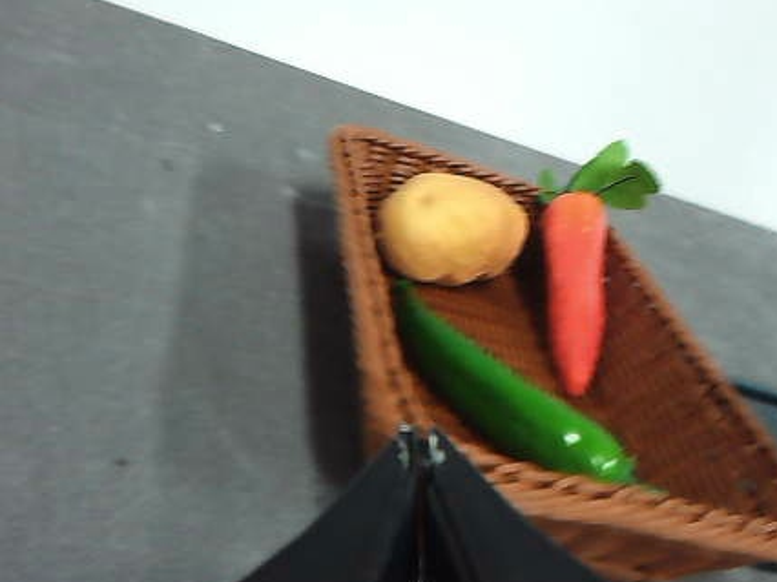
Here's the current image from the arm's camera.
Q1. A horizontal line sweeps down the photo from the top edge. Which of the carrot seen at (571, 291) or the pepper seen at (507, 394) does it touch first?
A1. the carrot

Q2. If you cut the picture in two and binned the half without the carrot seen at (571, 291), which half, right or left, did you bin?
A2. left

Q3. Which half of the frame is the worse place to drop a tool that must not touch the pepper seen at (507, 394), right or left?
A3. right

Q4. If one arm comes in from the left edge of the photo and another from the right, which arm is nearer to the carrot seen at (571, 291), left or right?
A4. right

